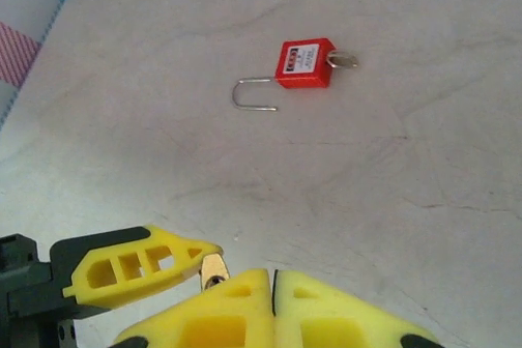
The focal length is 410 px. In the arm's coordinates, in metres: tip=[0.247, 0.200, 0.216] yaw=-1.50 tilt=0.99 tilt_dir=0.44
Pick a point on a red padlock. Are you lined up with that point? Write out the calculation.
Red padlock: at (307, 62)
Spot straight below the gripper: (431, 314)
Offset right in the image ~ -0.063 m
Offset up in the image ~ 0.199 m
Image right, in the arm's axes = (cos(yaw), sin(yaw)) = (cos(-1.50), sin(-1.50)) = (0.071, -0.997)
Image up, in the arm's axes = (-sin(yaw), cos(yaw)) = (0.997, 0.071)
Move = offset right * image right + offset up * image up = -0.063 * (0.071, -0.997) + 0.199 * (0.997, 0.071) = (0.194, 0.077) m
New position = tip + move = (0.247, 0.200) + (0.194, 0.077) = (0.441, 0.277) m
Distance to move = sqrt(0.194**2 + 0.077**2) = 0.209 m
Lined up (within 0.02 m)? 0.209 >= 0.02, so no
